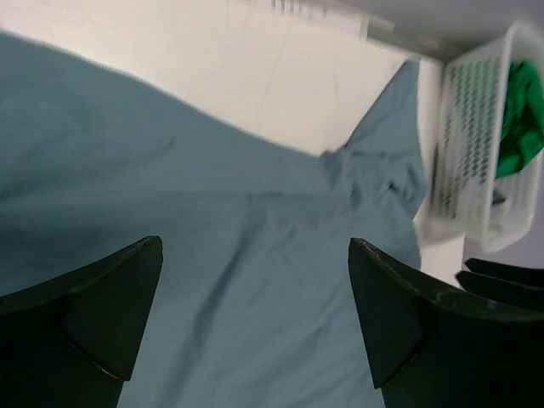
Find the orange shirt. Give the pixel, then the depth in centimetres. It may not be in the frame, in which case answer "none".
none
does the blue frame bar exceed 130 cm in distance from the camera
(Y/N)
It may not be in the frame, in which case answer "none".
none
distance camera the basket
Measure in centimetres. Digits only. It may not be in the frame, in which case answer "none".
52.3
